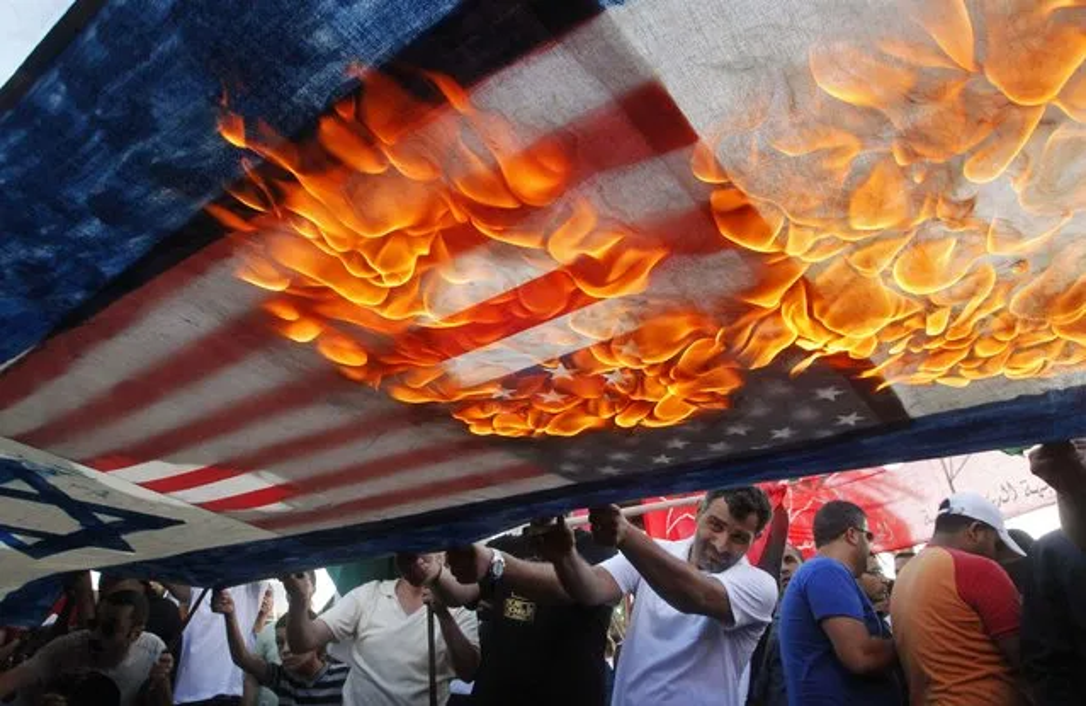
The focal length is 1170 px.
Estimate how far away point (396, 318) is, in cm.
182.4
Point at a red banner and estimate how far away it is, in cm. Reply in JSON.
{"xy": [882, 499], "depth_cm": 468.6}
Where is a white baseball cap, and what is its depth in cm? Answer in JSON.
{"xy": [979, 514], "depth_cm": 283.0}
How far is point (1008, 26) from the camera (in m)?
1.42
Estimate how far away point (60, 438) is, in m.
2.23
